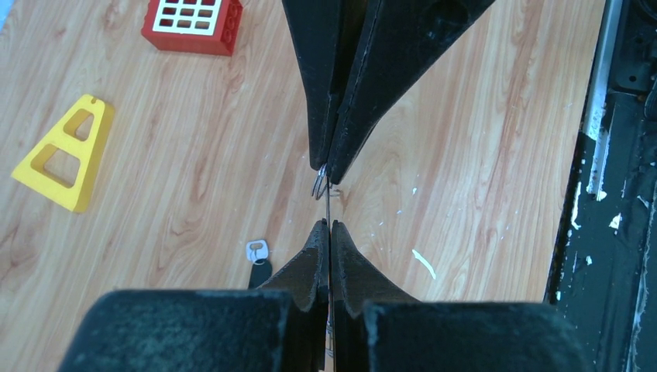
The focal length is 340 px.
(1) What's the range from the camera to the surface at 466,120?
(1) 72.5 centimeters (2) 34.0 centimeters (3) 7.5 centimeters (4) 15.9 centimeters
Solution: 2
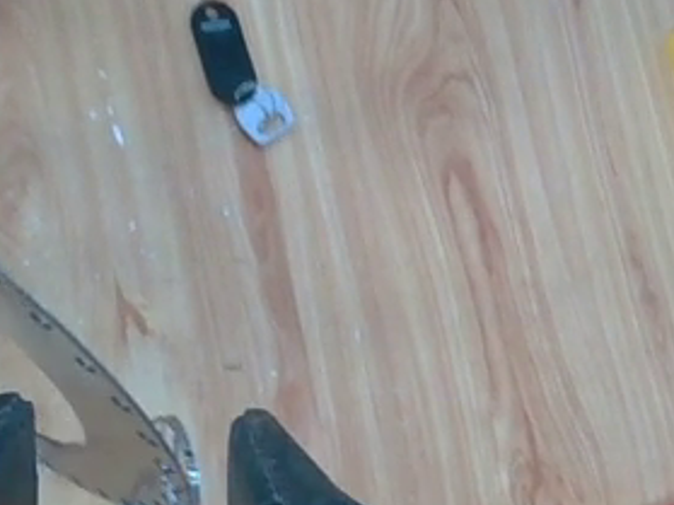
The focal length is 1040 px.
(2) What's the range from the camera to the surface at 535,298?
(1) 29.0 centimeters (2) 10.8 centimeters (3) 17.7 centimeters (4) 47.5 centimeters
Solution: 4
